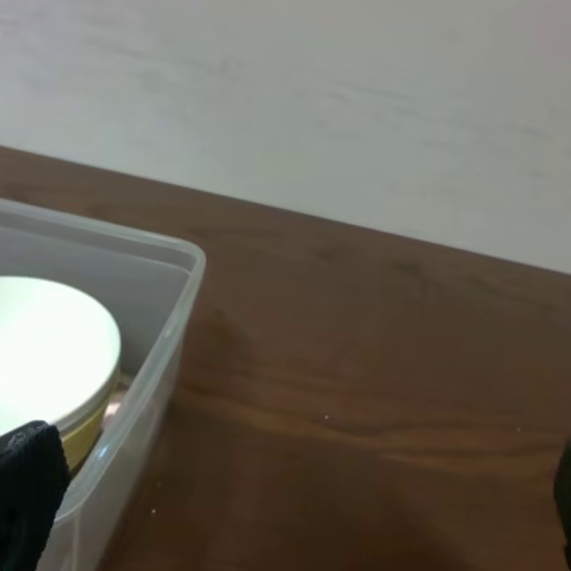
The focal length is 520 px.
Ignoring sideways offset, the yellow bowl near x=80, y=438 is ahead of the fingertips along the approach axis by 10 cm.
The yellow bowl is positioned to the gripper's left.
